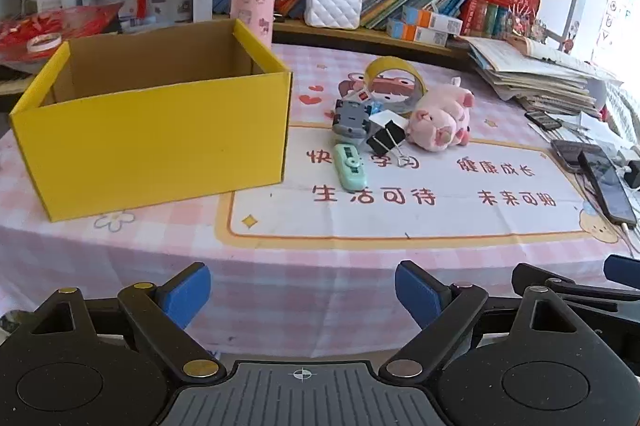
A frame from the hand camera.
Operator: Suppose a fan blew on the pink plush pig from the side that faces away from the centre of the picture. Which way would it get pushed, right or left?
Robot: left
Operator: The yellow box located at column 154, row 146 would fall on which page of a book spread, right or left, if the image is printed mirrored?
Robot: right
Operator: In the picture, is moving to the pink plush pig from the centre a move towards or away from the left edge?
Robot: away from
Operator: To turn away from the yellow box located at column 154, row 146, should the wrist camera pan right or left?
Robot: right
